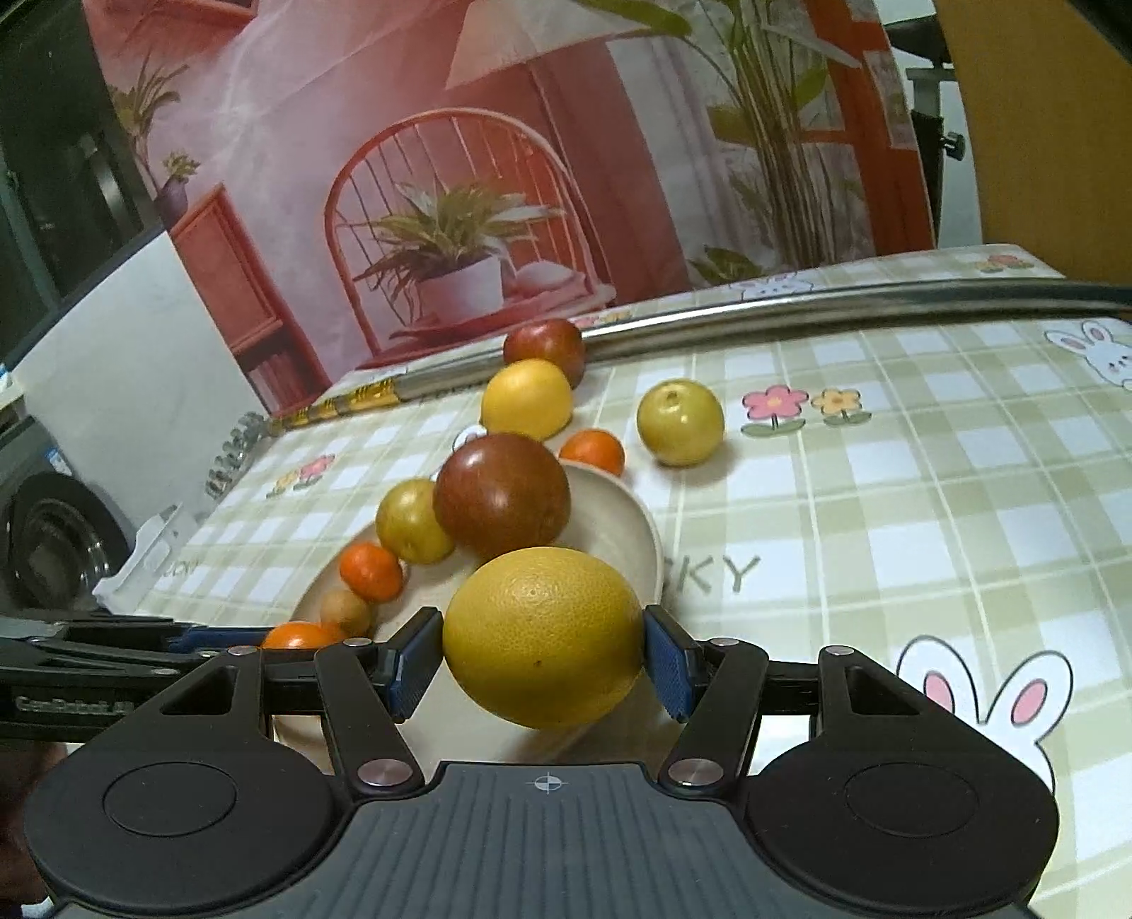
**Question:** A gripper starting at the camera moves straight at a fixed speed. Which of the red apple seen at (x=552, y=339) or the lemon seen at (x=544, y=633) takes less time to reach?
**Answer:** the lemon

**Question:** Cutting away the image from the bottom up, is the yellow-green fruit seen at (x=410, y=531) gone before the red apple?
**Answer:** yes

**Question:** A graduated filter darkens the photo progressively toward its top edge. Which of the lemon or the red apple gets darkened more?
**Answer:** the red apple

